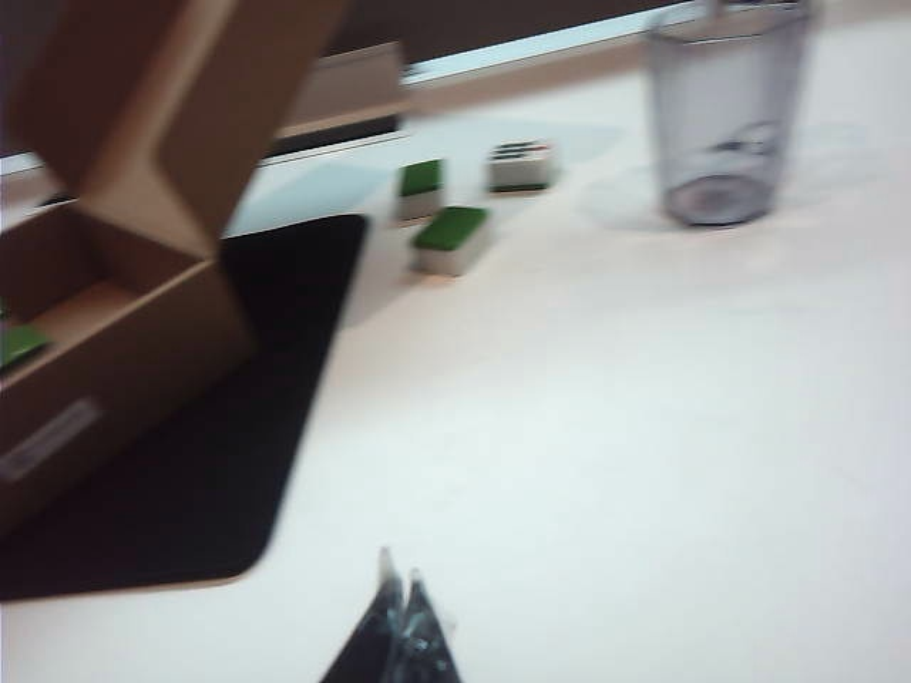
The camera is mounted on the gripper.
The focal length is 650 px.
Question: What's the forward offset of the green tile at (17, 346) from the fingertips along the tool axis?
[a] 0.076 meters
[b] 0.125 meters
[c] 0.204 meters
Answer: c

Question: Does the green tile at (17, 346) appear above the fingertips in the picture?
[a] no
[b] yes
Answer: b

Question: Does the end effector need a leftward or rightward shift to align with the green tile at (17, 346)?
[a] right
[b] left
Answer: b

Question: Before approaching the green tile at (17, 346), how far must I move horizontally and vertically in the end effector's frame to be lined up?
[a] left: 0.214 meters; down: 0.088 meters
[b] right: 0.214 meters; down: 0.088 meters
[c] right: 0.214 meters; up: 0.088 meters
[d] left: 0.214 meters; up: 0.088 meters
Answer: a

